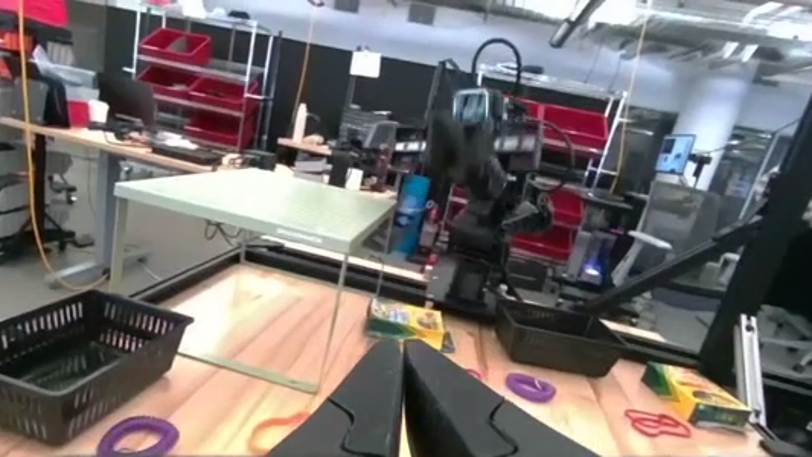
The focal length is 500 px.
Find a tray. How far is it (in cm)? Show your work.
Pixel: (556, 340)
Edge pixels: (495, 327), (620, 352)
Size in the image = sqrt((620 - 495)**2 + (352 - 327)**2) = 127 px
True size ~ 15.8 cm
Depth = focal length * true size / size in the image = 500 * 15.8 / 127 = 62.2 cm
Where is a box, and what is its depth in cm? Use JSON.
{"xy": [709, 409], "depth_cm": 56.5}
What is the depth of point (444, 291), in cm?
76.9
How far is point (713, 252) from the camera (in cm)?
66.3
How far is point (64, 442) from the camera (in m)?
0.336
